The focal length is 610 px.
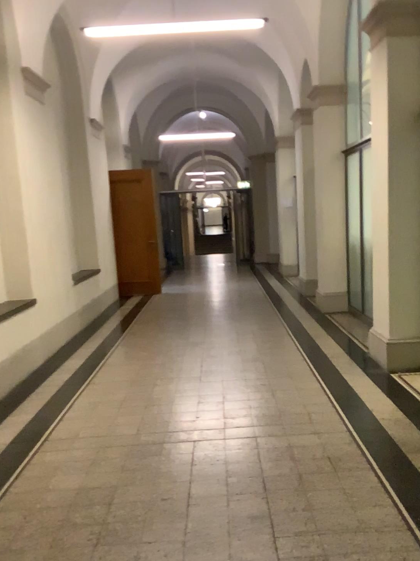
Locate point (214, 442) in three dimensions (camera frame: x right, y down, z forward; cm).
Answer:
(3, 102, 385)

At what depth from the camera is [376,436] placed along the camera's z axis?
3749 millimetres

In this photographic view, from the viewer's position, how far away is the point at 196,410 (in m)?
4.47

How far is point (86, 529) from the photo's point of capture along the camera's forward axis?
285 cm

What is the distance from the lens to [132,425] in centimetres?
426

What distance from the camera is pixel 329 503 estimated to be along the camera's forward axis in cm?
295

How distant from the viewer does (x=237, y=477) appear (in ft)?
10.9

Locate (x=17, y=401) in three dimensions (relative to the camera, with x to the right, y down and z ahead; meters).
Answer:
(-1.52, 0.96, 4.85)

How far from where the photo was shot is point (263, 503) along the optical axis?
2987 millimetres

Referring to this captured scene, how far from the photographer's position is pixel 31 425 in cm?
435

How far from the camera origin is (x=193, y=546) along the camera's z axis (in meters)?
2.63
